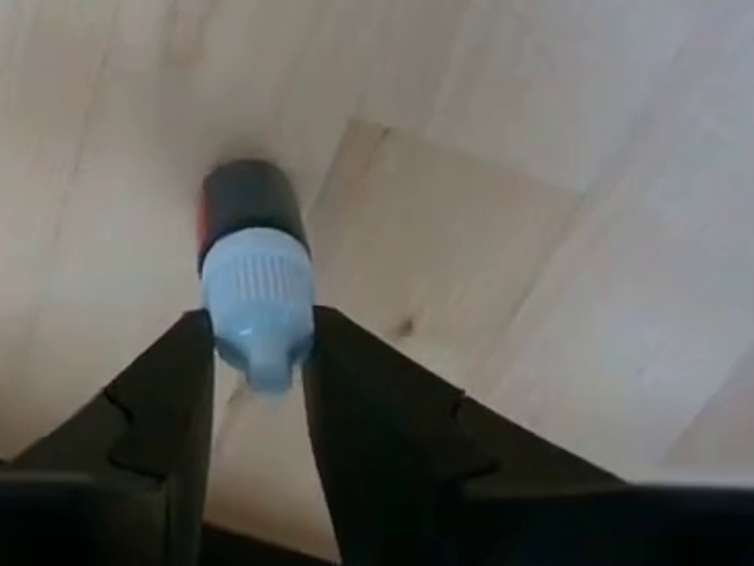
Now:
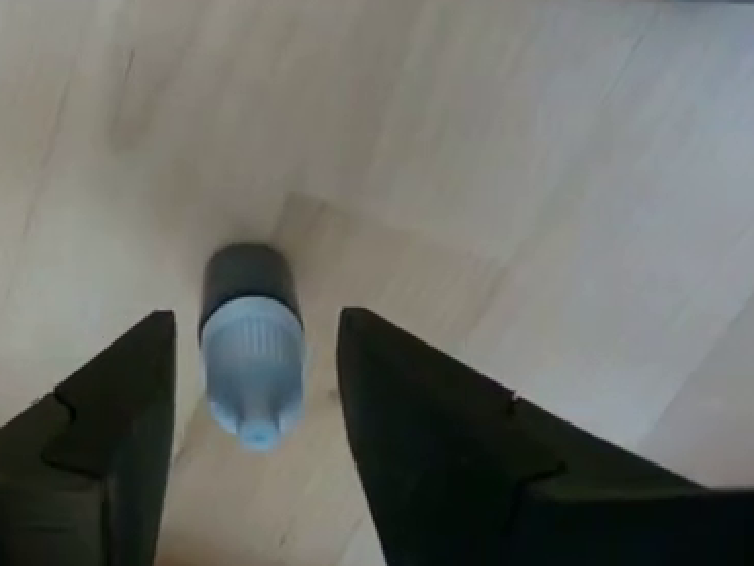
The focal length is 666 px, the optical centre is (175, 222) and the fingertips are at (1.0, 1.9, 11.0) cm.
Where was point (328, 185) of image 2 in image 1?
[393, 112]
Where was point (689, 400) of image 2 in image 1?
out of view
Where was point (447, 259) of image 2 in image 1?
[519, 187]
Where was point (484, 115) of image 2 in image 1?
[567, 31]
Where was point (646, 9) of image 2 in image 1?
out of view
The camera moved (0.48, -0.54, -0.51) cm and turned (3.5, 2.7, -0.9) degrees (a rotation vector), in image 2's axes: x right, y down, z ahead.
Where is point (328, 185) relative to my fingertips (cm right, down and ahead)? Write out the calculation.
Match in image 1: (393, 112)
Lens distortion: small
With the camera's turn undone = (393, 112) rotated by (-3.5, -2.7, 0.9) degrees = (359, 158)
Parallax in x = 359 - 328 = 31 px
Pixels from centre = 359 - 175 = 184 px
Depth = (focal length * move right - pixels from centre * move ahead) / parallax = (666 * 0.48 - 184 * (-0.51)) / 31 = (319.68 - (-93.84)) / 31 = 413.52 / 31 = 13.3 cm
Right of the camera = (x - centre x) * depth / focal length = (328 - 175) * 13.3 / 666 = 3.1 cm
Down from the camera = (y - centre y) * depth / focal length = (185 - 222) * 13.3 / 666 = -0.7 cm
Offset = (right, down, depth) - fingertips = (3.1, -0.7, 13.3) - (1.0, 1.9, 11.0) = (2.1, -2.6, 2.3) cm
Is that point where the fingertips would close? no
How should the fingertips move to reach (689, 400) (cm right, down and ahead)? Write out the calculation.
Match in image 1: out of view, so can't triangulate
Estimated depth: about 14.0 cm
Right of the camera: about 11.0 cm
Down from the camera: about 3.8 cm
Offset = (right, down, depth) - fingertips = (11.0, 3.8, 14.0) - (1.0, 1.9, 11.0) = (10.0, 1.9, 3.0) cm
Is that point where the fingertips would close? no
